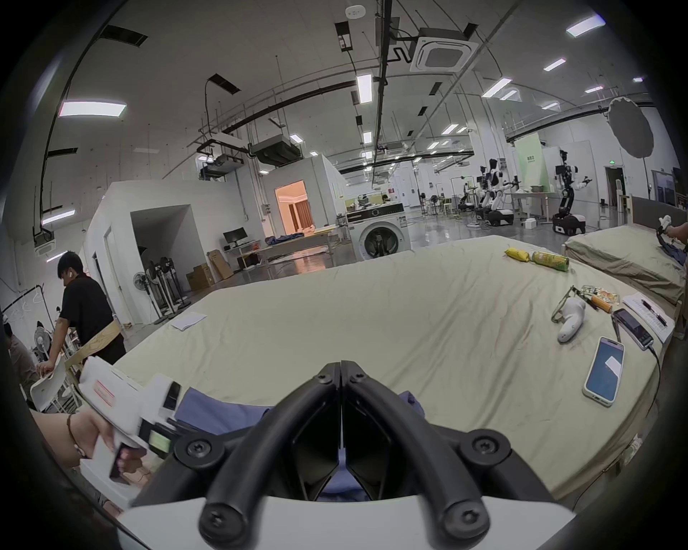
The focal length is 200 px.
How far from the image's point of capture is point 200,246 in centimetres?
464.2

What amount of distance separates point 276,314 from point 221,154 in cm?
678.7

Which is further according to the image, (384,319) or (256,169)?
(256,169)

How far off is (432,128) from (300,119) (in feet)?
17.802

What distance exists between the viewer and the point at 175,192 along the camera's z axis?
3.782 meters

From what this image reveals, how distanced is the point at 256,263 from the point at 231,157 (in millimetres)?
3468

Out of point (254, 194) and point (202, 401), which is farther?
point (254, 194)

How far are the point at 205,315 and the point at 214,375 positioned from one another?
53.6cm

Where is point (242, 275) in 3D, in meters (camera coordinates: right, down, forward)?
(-2.790, -0.002, 5.164)

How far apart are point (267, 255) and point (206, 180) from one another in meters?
5.626

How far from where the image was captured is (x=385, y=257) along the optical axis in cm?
108.9

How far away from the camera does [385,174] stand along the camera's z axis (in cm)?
721.7

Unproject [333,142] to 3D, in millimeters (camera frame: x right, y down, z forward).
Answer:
(-486, -5924, 7844)

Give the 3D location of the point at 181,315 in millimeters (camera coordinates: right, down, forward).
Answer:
(-931, 230, 913)

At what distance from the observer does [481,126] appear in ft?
14.587

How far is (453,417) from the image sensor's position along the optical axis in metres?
0.222

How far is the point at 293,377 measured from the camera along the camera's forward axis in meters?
0.389

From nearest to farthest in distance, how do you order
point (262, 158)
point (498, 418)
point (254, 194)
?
1. point (498, 418)
2. point (262, 158)
3. point (254, 194)

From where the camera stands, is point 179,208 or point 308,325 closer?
point 308,325

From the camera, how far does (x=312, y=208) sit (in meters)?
6.768

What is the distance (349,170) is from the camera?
752.0 centimetres

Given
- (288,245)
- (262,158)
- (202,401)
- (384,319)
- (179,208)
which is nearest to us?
(202,401)

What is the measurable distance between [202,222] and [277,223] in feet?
9.140
